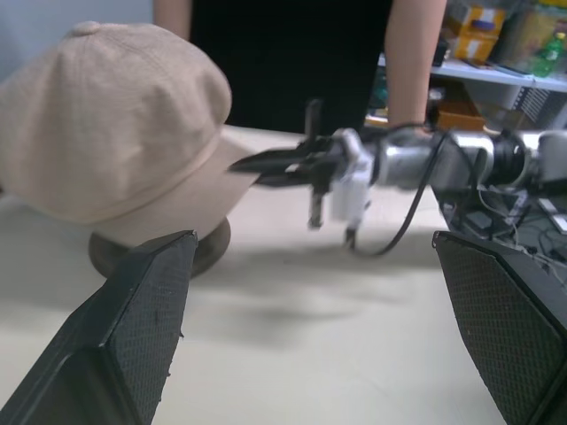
> Which sits further from the lens, the surface at <244, 173> or the cap at <105, 114>?
The surface at <244, 173>, I'd say.
